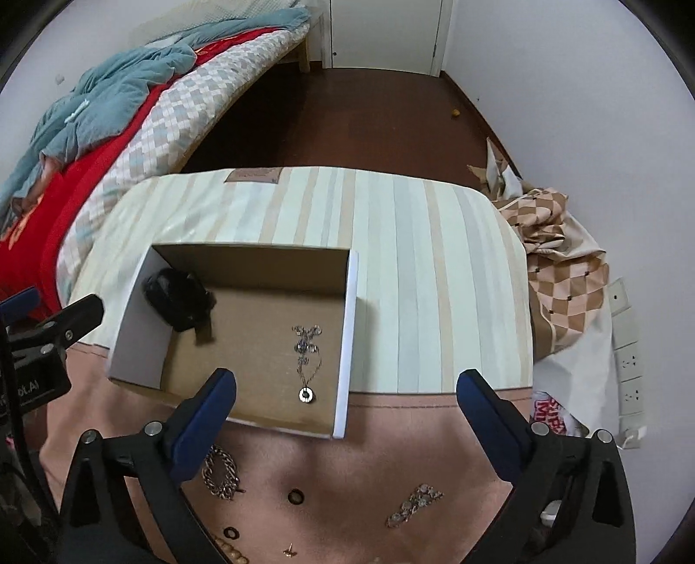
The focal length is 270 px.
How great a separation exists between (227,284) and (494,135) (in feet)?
4.677

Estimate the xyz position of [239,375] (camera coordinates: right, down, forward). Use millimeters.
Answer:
(-90, 68, 208)

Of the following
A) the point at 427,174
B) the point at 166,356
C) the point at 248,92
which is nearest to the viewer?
the point at 166,356

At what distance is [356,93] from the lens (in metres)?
1.310

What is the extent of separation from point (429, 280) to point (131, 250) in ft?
1.178

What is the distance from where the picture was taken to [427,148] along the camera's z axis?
3.459 ft

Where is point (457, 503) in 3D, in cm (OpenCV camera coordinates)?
(9.4, 17.7, 16.0)

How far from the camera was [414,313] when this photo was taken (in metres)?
0.233

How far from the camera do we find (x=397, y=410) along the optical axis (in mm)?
198

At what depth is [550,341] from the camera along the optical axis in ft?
1.463

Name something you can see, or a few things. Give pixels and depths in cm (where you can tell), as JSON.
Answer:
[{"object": "beaded strand", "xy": [232, 550]}, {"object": "rhinestone strip", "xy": [414, 503], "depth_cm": 16.3}, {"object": "gold stud", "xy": [289, 551]}]

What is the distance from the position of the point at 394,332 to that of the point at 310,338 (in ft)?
0.233

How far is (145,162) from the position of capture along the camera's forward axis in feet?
1.163

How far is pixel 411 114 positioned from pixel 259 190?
1329 mm

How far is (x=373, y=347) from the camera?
22.1cm

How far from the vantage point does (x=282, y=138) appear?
42.36 inches

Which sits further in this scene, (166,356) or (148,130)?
(148,130)

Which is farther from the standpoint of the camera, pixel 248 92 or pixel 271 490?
pixel 248 92
